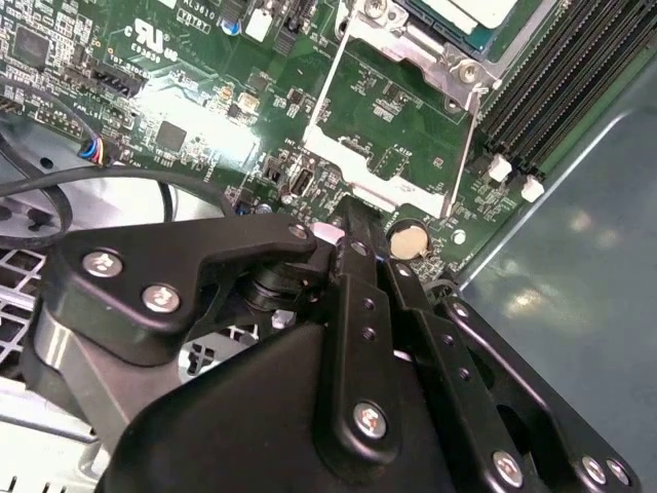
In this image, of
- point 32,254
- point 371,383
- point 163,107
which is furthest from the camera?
point 32,254

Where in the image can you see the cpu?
[473, 11]

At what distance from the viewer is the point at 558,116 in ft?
0.60

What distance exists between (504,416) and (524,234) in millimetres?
125

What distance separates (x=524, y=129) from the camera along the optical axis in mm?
186

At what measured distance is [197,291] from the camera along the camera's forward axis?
2.98 inches

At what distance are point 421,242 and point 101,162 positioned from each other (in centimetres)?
15.2

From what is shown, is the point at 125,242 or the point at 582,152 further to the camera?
the point at 582,152

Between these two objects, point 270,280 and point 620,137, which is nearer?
point 270,280

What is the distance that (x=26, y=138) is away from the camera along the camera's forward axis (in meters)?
0.19

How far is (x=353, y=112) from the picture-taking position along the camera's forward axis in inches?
7.05

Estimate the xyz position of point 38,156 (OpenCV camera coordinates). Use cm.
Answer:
(-13.9, -4.2, 19.3)

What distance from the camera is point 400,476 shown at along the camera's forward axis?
6.4 cm

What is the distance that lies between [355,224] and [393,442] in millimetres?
91

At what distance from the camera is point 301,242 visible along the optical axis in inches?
4.29

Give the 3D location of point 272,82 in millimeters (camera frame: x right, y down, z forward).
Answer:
(-23, -68, 170)

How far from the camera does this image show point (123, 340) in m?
0.07

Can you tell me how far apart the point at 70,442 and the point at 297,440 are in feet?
0.48
